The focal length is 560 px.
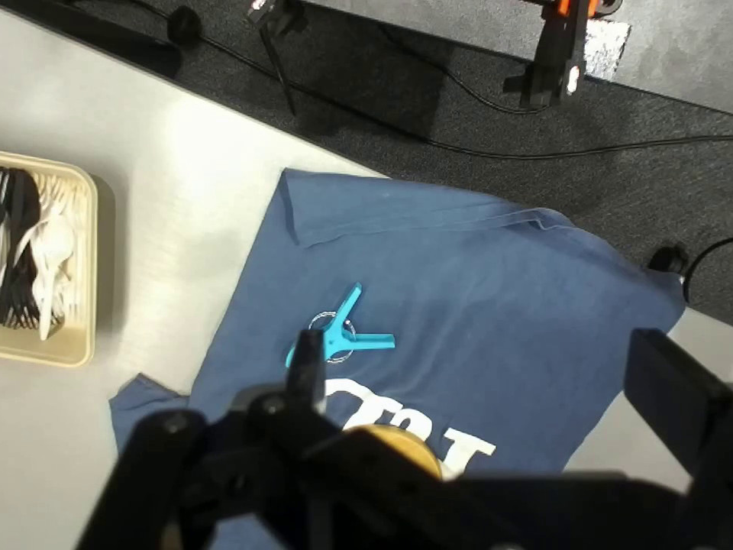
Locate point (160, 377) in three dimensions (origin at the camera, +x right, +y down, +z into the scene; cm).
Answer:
(-24.5, 12.2, 66.5)

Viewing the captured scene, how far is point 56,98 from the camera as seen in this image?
0.57 meters

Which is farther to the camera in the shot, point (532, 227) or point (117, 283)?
point (117, 283)

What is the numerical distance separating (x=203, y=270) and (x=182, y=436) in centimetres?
53.3

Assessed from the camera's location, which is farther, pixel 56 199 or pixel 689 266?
pixel 689 266

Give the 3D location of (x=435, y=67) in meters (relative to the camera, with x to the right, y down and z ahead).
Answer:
(0.157, -0.472, 1.276)

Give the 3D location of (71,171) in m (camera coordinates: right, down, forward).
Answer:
(-0.288, -0.101, 0.547)

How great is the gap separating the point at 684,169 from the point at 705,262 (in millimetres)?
244

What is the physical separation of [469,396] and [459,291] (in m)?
0.13

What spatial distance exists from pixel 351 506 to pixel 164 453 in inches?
1.43

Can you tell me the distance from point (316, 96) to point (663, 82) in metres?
0.84

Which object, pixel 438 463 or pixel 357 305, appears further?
pixel 438 463

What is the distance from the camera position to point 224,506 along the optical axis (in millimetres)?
114

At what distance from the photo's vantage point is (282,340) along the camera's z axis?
63.2 centimetres

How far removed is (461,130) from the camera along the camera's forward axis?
1.31 metres

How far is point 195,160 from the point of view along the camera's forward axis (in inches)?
22.76

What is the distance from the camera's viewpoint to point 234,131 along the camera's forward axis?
0.57m

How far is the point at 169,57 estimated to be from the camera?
1276 millimetres

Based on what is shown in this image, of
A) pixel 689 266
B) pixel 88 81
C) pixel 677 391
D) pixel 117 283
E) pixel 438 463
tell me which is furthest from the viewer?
pixel 689 266

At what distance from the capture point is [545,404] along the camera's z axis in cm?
65.1

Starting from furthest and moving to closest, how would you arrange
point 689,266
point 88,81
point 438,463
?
point 689,266
point 438,463
point 88,81

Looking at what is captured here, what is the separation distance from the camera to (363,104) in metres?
1.31

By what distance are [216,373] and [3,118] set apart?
0.35m
